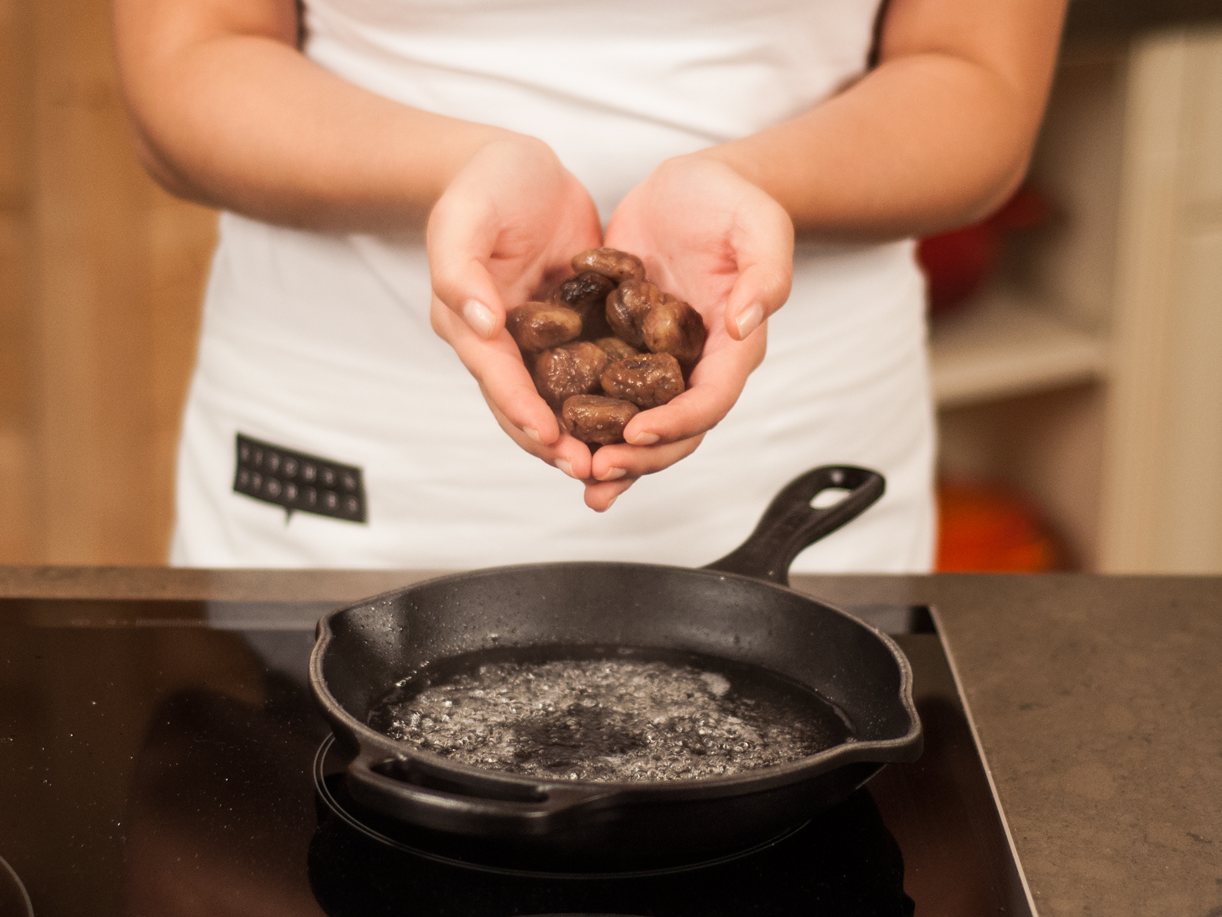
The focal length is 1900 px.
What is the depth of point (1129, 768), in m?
0.774
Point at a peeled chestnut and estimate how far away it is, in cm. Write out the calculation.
Location: (644, 379)
Edge pixels: (602, 382), (682, 378)
Span in pixels = √((682 − 602)² + (382 − 378)²) = 80 px
Physical span ≈ 3.6 cm
Depth = focal length × physical span ÷ span in pixels = 1900 × 3.6 ÷ 80 = 85.5 cm
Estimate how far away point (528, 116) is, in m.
1.014
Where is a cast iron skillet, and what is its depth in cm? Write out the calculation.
Location: (623, 618)
Edge pixels: (330, 720), (902, 657)
Span in pixels = √((902 − 330)² + (720 − 657)²) = 575 px
Physical span ≈ 23.8 cm
Depth = focal length × physical span ÷ span in pixels = 1900 × 23.8 ÷ 575 = 78.6 cm
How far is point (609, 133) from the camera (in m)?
1.015
